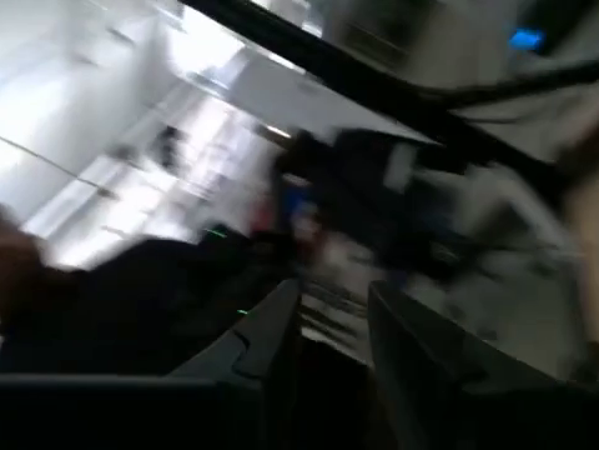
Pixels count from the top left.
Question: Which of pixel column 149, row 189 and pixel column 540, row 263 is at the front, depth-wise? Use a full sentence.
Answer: Between pixel column 149, row 189 and pixel column 540, row 263, the one more in the foreground is pixel column 540, row 263.

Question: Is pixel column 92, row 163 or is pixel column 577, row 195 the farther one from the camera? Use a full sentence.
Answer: Comparing pixel column 92, row 163 with pixel column 577, row 195, the object at greater depth is pixel column 92, row 163.

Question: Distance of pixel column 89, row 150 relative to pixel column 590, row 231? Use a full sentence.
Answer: Pixel column 89, row 150 lies at a distance from pixel column 590, row 231 of about 3.27 metres.

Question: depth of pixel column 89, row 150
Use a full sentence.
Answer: Pixel column 89, row 150 sits 3.05 metres from the camera.

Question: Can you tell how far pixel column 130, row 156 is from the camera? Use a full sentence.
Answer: Seen from the camera, pixel column 130, row 156 lies at a depth of 3.31 metres.

